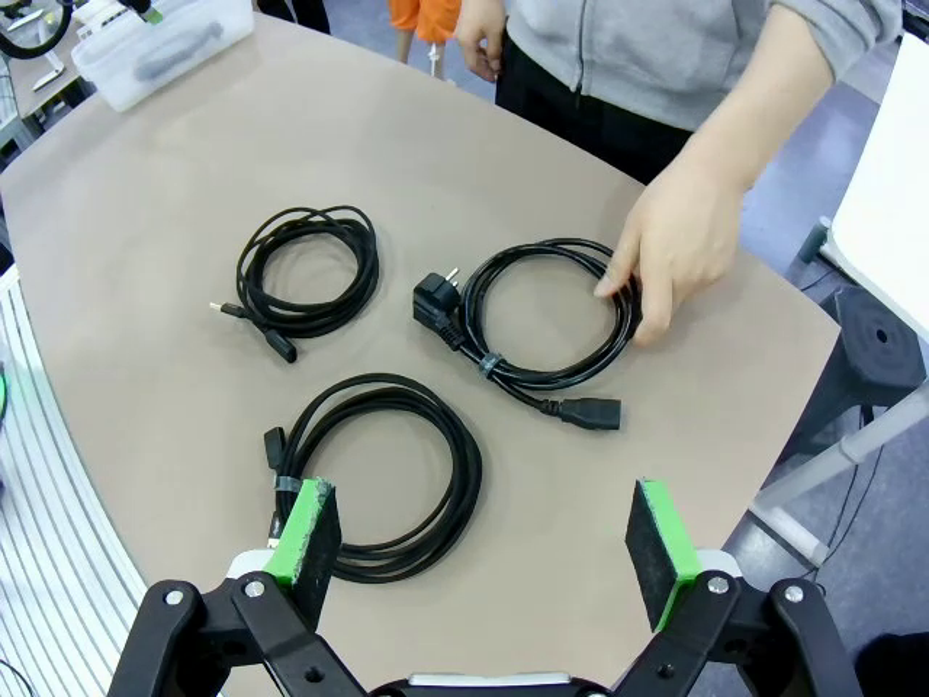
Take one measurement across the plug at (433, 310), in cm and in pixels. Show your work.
True span: about 3.6 cm
Edge pixels: (412, 312), (456, 309)
Span in pixels = sqrt((456 - 412)^2 + (312 - 309)^2) = 44 px
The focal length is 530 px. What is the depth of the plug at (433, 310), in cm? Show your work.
Depth = focal length * true span / span in pixels = 530 * 3.6 / 44 = 43.4 cm
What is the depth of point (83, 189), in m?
0.595
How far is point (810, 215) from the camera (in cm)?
158.8
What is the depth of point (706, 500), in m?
0.363
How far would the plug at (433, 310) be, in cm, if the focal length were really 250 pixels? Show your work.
Depth = focal length * true span / span in pixels = 250 * 3.6 / 44 = 20.5 cm
